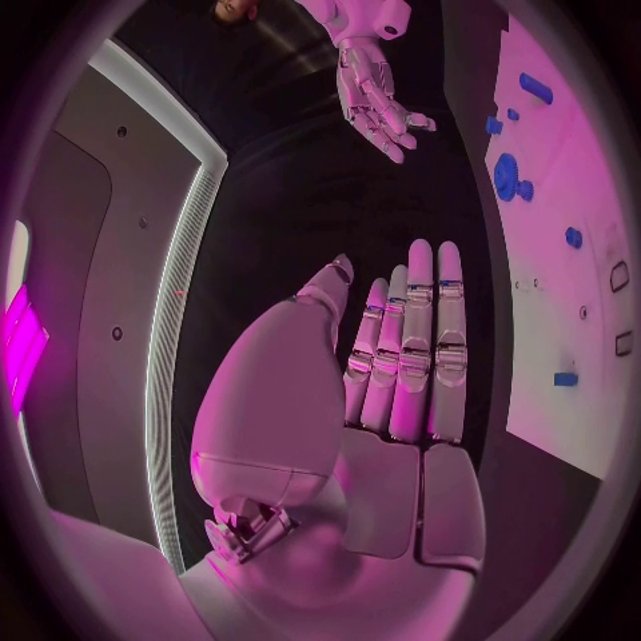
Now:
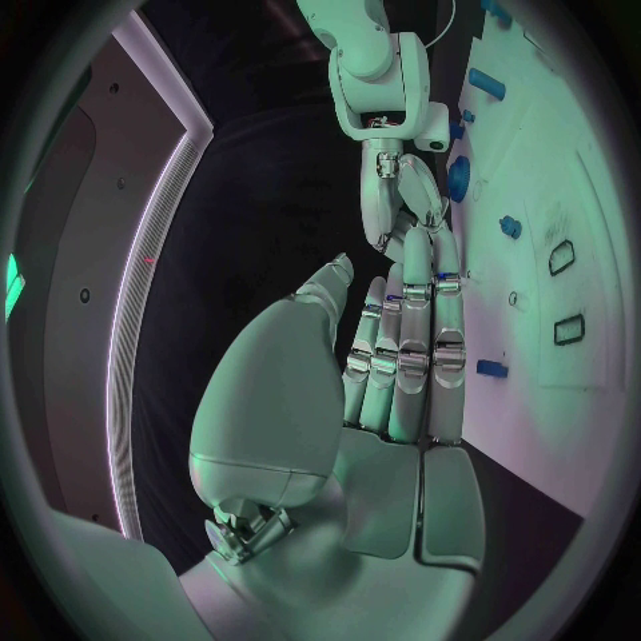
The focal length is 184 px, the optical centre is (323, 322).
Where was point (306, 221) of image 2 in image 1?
[336, 235]
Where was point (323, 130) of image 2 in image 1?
[339, 139]
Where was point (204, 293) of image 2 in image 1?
[238, 320]
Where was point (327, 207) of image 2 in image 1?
[356, 218]
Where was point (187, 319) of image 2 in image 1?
[222, 348]
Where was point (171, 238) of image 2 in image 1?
[198, 269]
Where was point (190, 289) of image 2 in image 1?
[223, 318]
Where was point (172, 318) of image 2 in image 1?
[207, 348]
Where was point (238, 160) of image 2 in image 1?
[257, 184]
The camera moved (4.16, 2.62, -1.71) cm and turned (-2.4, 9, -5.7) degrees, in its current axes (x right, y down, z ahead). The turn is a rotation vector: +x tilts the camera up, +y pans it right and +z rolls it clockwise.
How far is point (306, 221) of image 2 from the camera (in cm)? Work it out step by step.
Same point in image 1: (336, 235)
Lens distortion: too large to triangulate
Depth by eye ≈ 70.0 cm
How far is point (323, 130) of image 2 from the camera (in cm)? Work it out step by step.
Same point in image 1: (339, 139)
Lens distortion: small
Without the rotation = (339, 139) rotated by (2.4, -9, 5.7) degrees = (329, 126)
Parallax in x = 329 − 323 = 6 px, too small to triangulate
Depth by eye ≈ 80.1 cm
